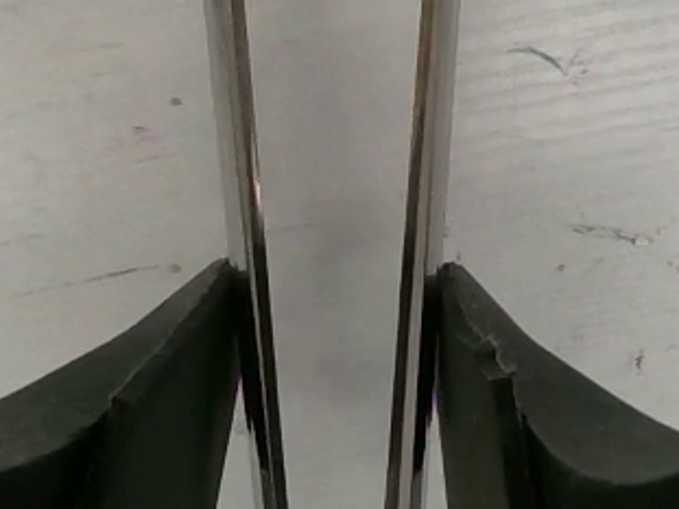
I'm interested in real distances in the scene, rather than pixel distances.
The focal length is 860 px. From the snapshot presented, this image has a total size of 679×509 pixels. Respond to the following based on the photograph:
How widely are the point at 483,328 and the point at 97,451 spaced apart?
0.056 meters

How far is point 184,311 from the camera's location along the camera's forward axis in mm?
120

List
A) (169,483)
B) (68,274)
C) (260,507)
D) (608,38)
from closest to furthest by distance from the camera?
(169,483) < (608,38) < (68,274) < (260,507)

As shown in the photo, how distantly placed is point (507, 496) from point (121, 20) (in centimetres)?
14.2

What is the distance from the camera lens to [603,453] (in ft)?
0.241

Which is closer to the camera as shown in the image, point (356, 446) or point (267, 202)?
point (267, 202)

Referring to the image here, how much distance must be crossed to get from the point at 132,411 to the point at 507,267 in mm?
132

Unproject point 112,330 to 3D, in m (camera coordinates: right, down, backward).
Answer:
(-0.056, 0.018, -0.215)

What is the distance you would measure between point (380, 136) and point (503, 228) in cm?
3.6

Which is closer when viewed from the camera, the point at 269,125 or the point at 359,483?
the point at 269,125

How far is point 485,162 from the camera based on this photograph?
0.192 meters

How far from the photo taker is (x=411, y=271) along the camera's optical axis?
204mm

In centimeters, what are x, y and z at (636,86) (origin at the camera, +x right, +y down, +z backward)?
(6.5, -3.7, -18.3)

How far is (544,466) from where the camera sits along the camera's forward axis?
0.068 meters

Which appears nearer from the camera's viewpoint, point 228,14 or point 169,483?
point 169,483

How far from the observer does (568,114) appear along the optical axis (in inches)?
7.33

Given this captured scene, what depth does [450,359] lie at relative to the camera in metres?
0.118

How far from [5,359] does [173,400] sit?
13.7cm

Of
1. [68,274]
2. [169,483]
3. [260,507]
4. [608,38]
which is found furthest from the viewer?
[260,507]

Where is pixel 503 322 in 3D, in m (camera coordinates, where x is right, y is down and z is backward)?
(0.022, 0.009, -0.117)

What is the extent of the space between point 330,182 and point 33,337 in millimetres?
85

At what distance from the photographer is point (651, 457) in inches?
2.83

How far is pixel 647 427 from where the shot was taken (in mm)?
82
